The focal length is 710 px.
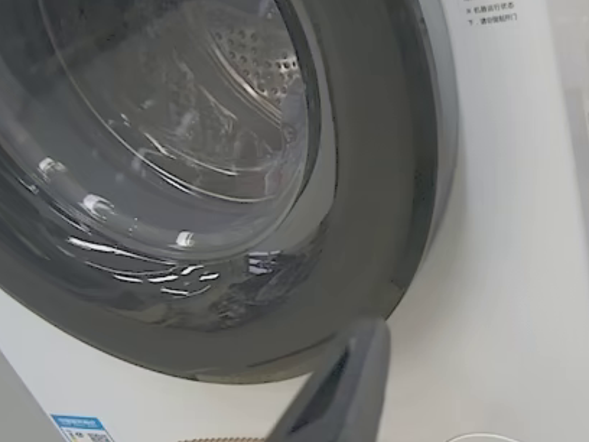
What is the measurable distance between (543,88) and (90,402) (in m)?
0.538

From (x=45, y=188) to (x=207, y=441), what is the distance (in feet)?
0.787

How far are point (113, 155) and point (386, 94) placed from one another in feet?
0.987

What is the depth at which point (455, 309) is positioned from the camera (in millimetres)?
475

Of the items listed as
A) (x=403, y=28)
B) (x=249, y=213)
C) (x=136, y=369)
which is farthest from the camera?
(x=136, y=369)

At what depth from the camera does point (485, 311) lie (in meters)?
0.462

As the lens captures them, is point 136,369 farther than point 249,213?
Yes

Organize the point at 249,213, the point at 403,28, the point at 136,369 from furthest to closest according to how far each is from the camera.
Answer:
1. the point at 136,369
2. the point at 249,213
3. the point at 403,28

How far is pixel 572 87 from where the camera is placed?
381 mm

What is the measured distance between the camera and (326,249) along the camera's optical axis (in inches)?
18.26

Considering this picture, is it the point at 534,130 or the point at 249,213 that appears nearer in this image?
the point at 534,130

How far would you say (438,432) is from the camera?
54.5 cm

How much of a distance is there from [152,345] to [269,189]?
0.525 ft

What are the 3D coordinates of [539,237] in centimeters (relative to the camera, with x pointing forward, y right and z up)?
(41.4, 14.7, -1.1)

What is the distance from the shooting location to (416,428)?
55.4 cm

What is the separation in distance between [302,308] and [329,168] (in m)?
0.106

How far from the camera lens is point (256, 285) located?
517 mm

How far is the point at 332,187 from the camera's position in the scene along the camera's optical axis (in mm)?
444

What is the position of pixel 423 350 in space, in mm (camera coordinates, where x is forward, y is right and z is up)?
(507, 91, -95)

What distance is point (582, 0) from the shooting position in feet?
1.338

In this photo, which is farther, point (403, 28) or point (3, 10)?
point (3, 10)

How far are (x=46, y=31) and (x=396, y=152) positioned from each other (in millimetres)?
309

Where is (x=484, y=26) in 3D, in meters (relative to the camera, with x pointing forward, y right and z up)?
(0.367, 0.099, 0.104)
